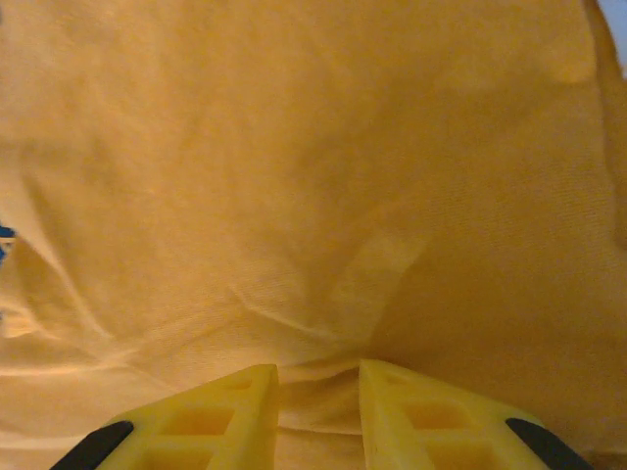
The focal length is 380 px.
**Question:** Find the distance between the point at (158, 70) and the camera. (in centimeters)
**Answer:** 10.9

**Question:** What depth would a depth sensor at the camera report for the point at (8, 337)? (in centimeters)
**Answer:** 15.3

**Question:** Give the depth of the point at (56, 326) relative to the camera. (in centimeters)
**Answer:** 14.6

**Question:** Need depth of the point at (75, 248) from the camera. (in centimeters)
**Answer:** 14.0

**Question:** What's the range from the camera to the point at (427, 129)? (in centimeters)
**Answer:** 8.3

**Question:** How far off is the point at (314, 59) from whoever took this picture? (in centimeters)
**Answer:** 9.0

